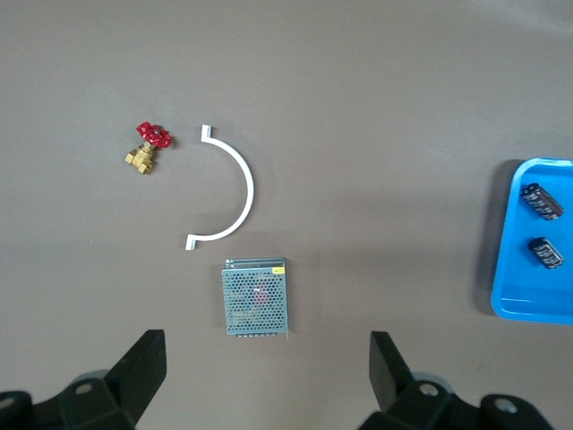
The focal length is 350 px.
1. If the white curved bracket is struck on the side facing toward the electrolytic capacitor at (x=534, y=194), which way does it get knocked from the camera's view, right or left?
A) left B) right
A) left
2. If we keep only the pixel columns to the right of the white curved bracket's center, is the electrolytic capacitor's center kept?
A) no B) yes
B) yes
